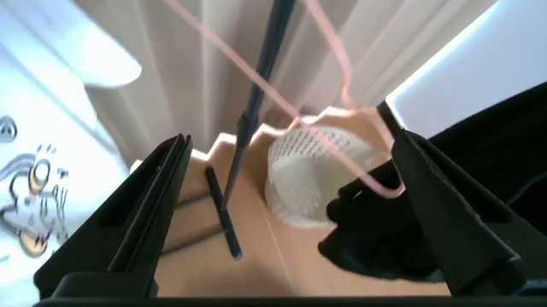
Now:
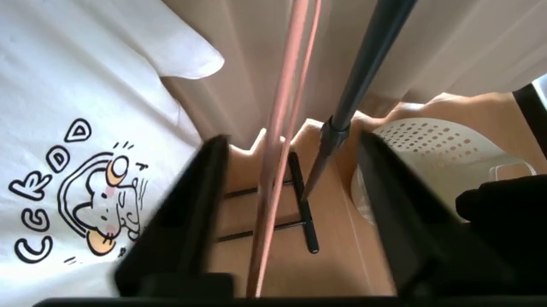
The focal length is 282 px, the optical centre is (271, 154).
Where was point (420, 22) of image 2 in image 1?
[302, 48]
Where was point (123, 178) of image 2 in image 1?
[44, 185]
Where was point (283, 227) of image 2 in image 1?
[205, 238]
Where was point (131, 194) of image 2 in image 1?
[52, 203]
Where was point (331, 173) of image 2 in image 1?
[245, 182]
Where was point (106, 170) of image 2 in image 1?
[29, 174]
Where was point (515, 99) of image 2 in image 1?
[378, 112]
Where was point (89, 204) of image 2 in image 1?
[14, 209]
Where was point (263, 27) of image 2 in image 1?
[177, 46]
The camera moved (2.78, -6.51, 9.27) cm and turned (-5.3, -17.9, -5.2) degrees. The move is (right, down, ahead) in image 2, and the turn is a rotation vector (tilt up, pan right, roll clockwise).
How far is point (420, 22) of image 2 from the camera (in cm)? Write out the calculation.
Match in image 1: (302, 48)
Lens distortion: small
Corrected for the turn = (302, 48) rotated by (5.3, 17.9, 5.2) degrees = (414, 13)
Parallax in y = 13 − 22 = -9 px, too small to triangulate
Depth by eye ≈ 66.4 cm
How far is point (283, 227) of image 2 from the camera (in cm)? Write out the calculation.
Match in image 1: (205, 238)
Lens distortion: small
Corrected for the turn = (205, 238) rotated by (5.3, 17.9, 5.2) degrees = (289, 206)
Parallax in y = 206 − 227 = -21 px
Pixels from centre = 206 − 154 = 52 px
Depth = (focal length × move down − pixels from centre × move ahead) ÷ parallax = (282 × (-6.51) − 52 × 9.27) ÷ (-21) = (-1835.82 − 482.04) ÷ (-21) = -2317.86 ÷ (-21) = 110.4 cm
